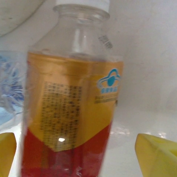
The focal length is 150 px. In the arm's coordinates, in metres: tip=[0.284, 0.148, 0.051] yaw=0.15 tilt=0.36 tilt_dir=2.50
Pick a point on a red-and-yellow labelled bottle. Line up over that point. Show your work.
Red-and-yellow labelled bottle: pixel (71, 122)
Going straight down, the gripper lands at: (75, 140)
Error right in the image ≈ 0.003 m
Error up in the image ≈ 0.023 m
Image right, in the arm's axes = (cos(yaw), sin(yaw)) = (cos(0.15), sin(0.15)) = (0.989, 0.149)
Image up, in the arm's axes = (-sin(yaw), cos(yaw)) = (-0.149, 0.989)
Move = error right × image right + error up × image up = 0.003 × (0.989, 0.149) + 0.023 × (-0.149, 0.989) = (0.000, 0.023) m
New position = tip + move = (0.284, 0.148) + (0.000, 0.023) = (0.284, 0.171) m
Length of the move = √(0.000² + 0.023²) = 0.023 m
Lined up before moving (within 0.02 m)? 0.023 ≥ 0.02, so no
